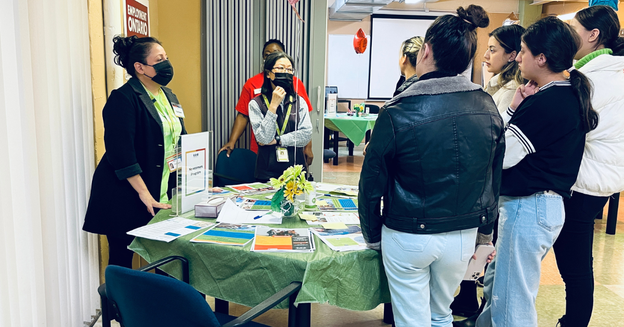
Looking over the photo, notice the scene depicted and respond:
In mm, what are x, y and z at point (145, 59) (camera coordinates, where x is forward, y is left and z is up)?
(2305, 864, 541)

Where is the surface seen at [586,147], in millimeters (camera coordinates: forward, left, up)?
(2016, -1244, 72)

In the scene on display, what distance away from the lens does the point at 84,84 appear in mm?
2439

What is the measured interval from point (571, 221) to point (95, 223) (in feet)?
7.45

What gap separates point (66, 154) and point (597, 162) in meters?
2.55

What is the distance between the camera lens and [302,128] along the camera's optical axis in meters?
3.11

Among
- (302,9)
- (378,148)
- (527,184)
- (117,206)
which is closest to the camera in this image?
(378,148)

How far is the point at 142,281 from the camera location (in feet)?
4.09

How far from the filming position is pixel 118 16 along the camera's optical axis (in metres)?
2.67

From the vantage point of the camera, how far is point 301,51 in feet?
15.2

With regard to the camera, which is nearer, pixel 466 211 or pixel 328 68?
pixel 466 211

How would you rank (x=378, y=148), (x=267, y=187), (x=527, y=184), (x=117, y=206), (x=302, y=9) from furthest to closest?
(x=302, y=9) → (x=267, y=187) → (x=117, y=206) → (x=527, y=184) → (x=378, y=148)

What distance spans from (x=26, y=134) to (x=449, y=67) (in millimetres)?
1713

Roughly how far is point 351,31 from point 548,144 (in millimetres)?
9511

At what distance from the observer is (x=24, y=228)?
1.85m

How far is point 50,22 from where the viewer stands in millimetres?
2070

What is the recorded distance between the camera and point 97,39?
253 cm

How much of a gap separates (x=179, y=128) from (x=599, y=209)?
85.7 inches

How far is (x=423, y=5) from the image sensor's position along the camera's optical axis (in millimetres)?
10383

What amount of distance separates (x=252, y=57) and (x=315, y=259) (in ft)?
10.9

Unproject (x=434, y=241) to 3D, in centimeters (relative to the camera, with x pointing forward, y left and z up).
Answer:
(151, -42, -27)

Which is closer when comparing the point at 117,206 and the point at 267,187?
the point at 117,206
